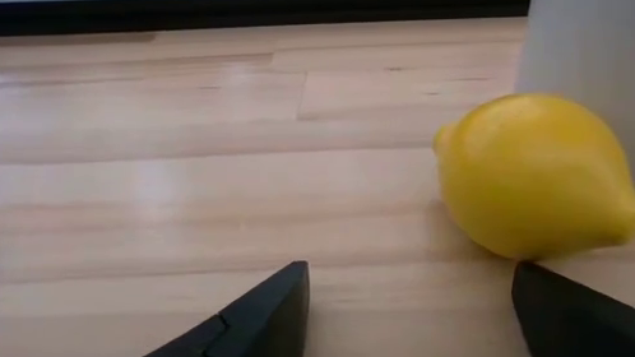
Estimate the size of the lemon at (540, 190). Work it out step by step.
Real size ≈ 3.8 cm
Opposite edges: (523, 95), (553, 255)
Size in the image = sqrt((553 - 523)^2 + (255 - 95)^2) = 163 px
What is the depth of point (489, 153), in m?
0.093
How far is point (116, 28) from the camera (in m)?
0.241
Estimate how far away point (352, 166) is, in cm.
14.0
